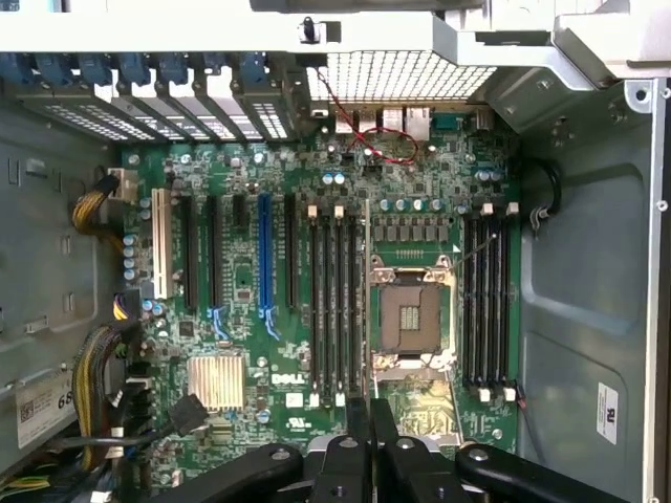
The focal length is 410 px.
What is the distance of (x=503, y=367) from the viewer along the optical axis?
0.337m

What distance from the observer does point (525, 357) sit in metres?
0.331

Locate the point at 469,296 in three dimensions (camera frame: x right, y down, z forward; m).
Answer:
(0.109, 0.032, 0.334)

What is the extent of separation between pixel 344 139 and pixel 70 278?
0.222 meters

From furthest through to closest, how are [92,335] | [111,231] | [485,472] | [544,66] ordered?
[111,231] > [92,335] > [544,66] > [485,472]

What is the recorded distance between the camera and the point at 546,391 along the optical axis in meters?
0.298

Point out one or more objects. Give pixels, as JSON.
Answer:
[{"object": "ram", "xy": [367, 314]}]

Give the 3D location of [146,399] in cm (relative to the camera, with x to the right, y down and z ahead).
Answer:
(-15.2, 11.6, 33.0)

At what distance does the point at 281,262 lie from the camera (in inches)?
13.20

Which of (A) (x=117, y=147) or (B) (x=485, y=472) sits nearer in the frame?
(B) (x=485, y=472)

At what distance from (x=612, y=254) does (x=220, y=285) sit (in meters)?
0.268

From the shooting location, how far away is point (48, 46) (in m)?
0.177

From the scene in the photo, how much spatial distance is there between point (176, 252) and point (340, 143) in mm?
159

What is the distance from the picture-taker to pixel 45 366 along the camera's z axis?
25.3 cm

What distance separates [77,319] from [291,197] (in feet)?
0.578

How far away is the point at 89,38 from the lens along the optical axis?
6.99 inches

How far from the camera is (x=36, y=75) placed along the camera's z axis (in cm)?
21.5

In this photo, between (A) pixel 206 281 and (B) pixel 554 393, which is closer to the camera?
(B) pixel 554 393
